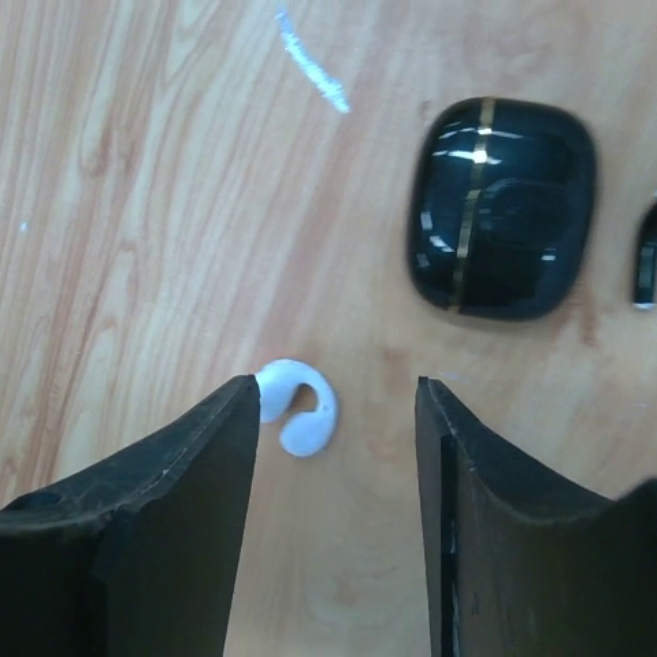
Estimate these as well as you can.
### quick check: the glossy black case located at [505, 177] left or right of the tool tip
(1) right (2) left
1

### Is the separation between the white earbud and the tool tip below 0.06 m?
(1) Yes (2) No
1

### The glossy black case — how far ahead of the fingertips along the approach axis?
(1) 0.031 m (2) 0.049 m
1

